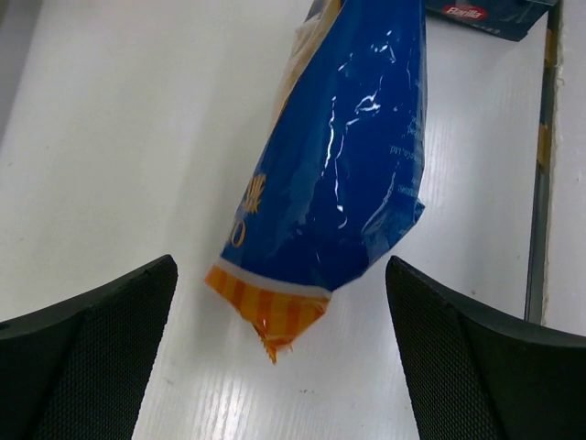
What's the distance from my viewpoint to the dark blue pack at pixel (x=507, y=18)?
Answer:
Close to 0.319 meters.
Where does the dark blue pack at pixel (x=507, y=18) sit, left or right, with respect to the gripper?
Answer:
Confirmed: right.
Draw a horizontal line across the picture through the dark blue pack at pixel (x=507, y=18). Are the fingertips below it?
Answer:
Yes.
